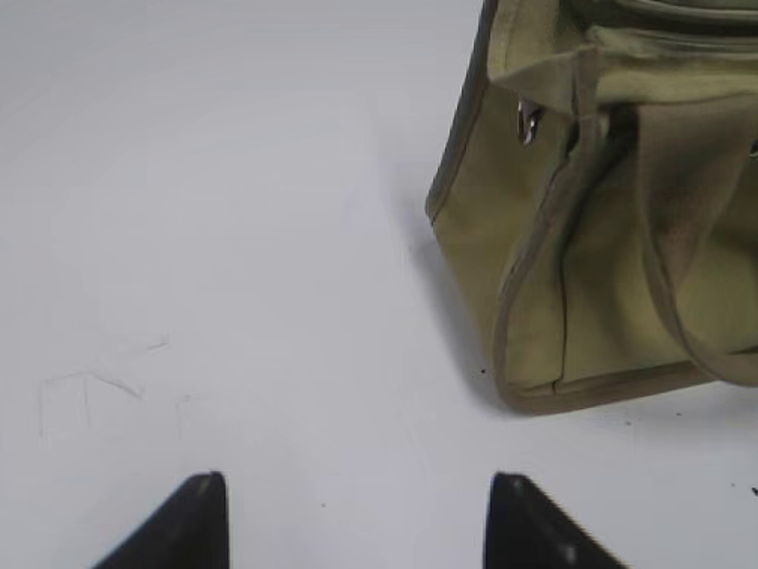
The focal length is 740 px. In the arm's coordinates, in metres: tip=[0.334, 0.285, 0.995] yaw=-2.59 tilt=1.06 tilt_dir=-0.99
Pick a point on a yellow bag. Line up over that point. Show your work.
Yellow bag: pixel (611, 237)
Where the gripper would land: below the picture
Error right in the picture ≈ 0.109 m
Error up in the picture ≈ 0.188 m
Picture right, in the arm's axes = (cos(yaw), sin(yaw)) = (cos(-2.59), sin(-2.59)) = (-0.852, -0.524)
Picture up, in the arm's axes = (-sin(yaw), cos(yaw)) = (0.524, -0.852)
Move = error right · picture right + error up · picture up = 0.109 · (-0.852, -0.524) + 0.188 · (0.524, -0.852) = (0.006, -0.217) m
Target = tip + move = (0.334, 0.285) + (0.006, -0.217) = (0.340, 0.068) m
Distance to move = √(0.006² + (-0.217)²) = 0.217 m
Lined up before moving (within 0.02 m)? 0.217 ≥ 0.02, so no
